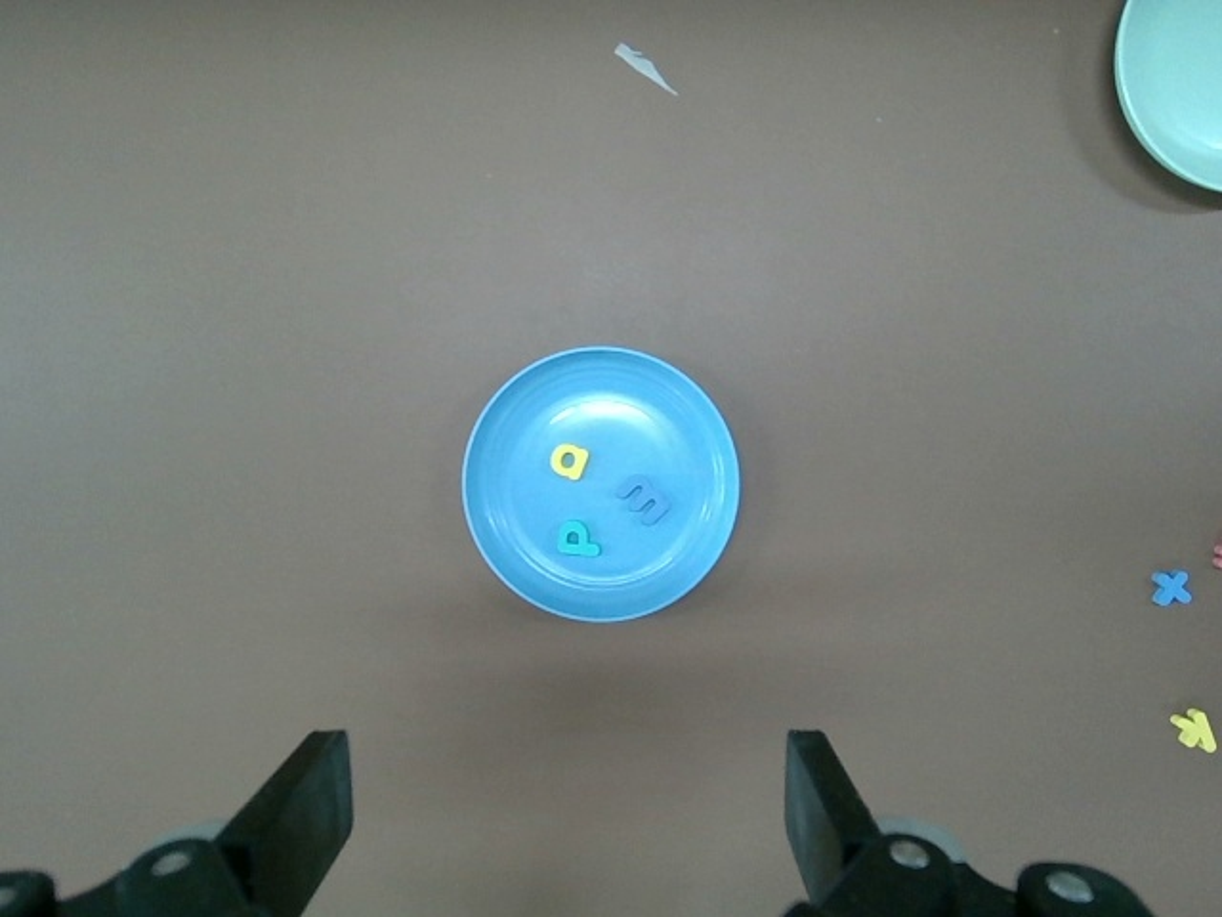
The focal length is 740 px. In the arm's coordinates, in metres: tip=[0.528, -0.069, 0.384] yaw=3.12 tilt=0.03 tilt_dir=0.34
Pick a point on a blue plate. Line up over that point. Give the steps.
Blue plate: at (600, 467)
Where the gripper would land: (618, 499)
Gap right in the image: about -0.013 m
Gap up in the image: about 0.025 m
Image right, in the arm's axes = (cos(yaw), sin(yaw)) = (cos(3.12), sin(3.12)) = (-1.000, 0.022)
Image up, in the arm's axes = (-sin(yaw), cos(yaw)) = (-0.022, -1.000)
Move = gap right * image right + gap up * image up = -0.013 * (-1.000, 0.022) + 0.025 * (-0.022, -1.000) = (0.012, -0.025) m
New position = tip + move = (0.528, -0.069) + (0.012, -0.025) = (0.540, -0.094) m
Distance to move = sqrt(0.012^2 + (-0.025)^2) = 0.028 m
Lined up to begin with (within 0.02 m)? 0.028 >= 0.02, so no
